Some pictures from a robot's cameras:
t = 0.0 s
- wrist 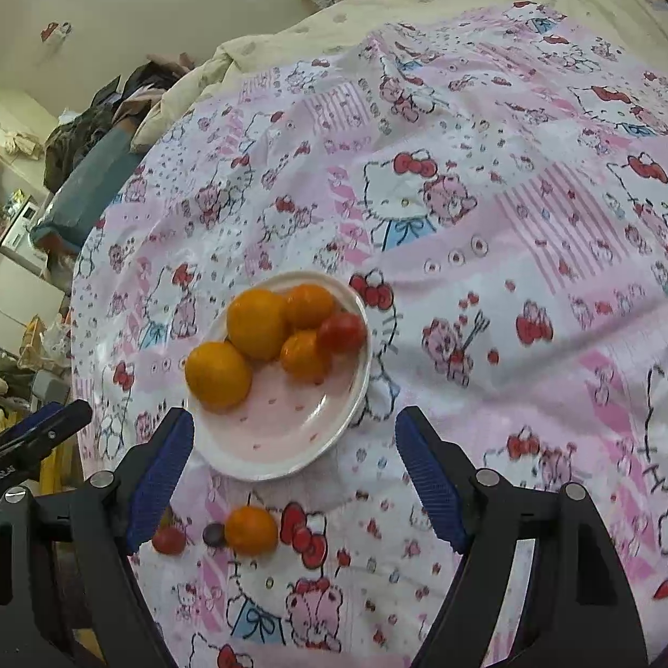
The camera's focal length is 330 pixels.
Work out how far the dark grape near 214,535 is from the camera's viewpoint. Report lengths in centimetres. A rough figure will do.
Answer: 24 centimetres
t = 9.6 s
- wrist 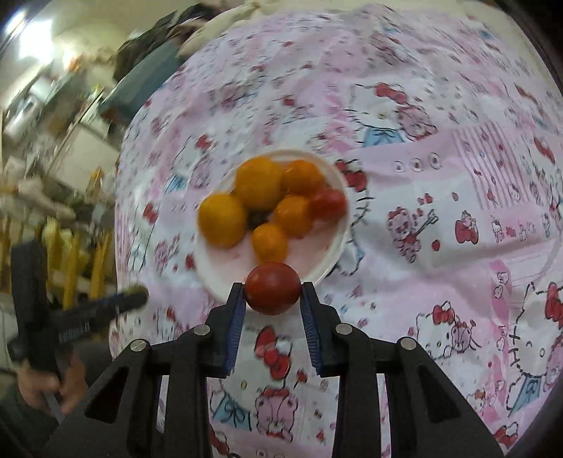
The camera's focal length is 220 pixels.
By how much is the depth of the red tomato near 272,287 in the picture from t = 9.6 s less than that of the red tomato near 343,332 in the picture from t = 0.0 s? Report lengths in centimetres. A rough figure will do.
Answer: 13 centimetres
